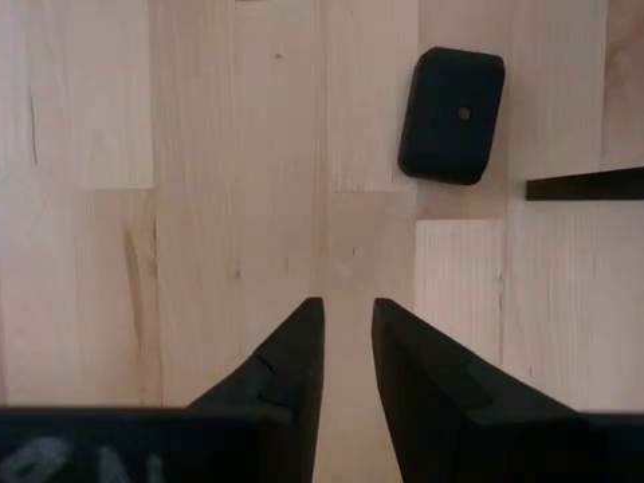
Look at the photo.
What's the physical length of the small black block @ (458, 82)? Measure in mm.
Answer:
~61 mm.
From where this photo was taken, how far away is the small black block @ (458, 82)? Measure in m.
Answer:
~0.203 m.
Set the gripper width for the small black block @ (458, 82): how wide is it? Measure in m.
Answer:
~0.041 m.
